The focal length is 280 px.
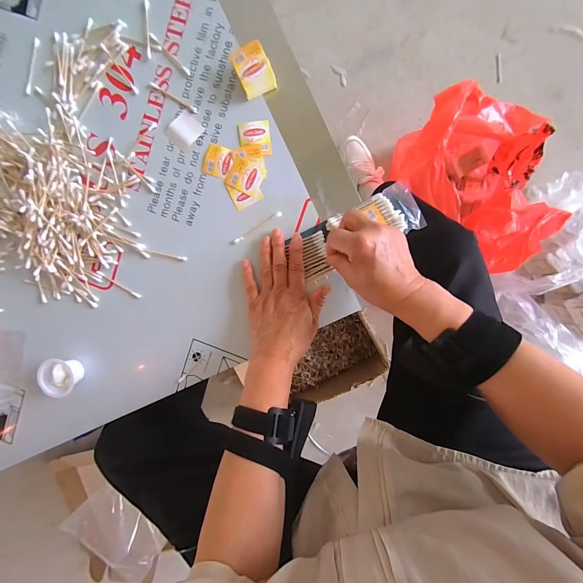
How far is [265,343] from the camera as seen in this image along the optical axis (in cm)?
34.0

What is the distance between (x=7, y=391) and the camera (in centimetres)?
41.8

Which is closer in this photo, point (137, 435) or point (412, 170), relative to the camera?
point (137, 435)

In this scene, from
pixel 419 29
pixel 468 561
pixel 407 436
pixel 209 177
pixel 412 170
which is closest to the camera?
pixel 468 561

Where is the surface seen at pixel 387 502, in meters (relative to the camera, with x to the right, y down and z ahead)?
(0.090, 0.199, 0.261)

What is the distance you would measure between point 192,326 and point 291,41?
0.823 metres

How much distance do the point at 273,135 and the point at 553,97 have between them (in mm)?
855

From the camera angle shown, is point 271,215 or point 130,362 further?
point 130,362

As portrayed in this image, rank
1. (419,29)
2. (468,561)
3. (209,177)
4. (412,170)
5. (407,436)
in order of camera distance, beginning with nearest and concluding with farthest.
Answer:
(468,561) < (407,436) < (209,177) < (412,170) < (419,29)

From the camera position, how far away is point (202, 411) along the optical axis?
42.9 centimetres

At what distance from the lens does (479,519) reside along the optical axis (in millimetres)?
199

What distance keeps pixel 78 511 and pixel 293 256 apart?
103.8 centimetres

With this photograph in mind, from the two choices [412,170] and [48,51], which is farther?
[412,170]

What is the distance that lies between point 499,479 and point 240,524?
0.828 feet

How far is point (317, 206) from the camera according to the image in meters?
0.364

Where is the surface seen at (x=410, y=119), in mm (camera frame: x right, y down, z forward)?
(329, -476, 767)

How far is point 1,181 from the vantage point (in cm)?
39.1

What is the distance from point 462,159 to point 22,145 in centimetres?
87.2

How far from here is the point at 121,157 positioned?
0.379 metres

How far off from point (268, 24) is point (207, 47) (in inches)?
3.27

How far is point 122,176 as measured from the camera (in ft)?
1.253

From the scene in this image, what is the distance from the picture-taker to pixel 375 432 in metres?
0.352

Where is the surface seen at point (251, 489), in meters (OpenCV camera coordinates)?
(-0.039, 0.189, 0.265)
